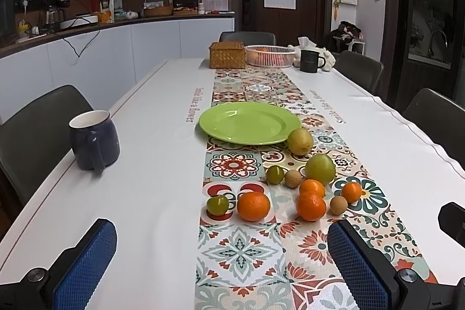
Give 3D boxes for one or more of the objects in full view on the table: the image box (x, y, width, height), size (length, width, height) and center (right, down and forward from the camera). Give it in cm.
- orange tangerine: [296, 192, 31, 29], [4.0, 2.3, 3.6], [10.0, 7.3, 31.6] cm
- orange tangerine: [237, 192, 34, 30], [3.9, 2.6, 3.5], [2.8, 7.0, 32.0] cm
- green grape: [206, 195, 23, 22], [2.7, 1.6, 2.4], [-1.8, 7.1, 32.9] cm

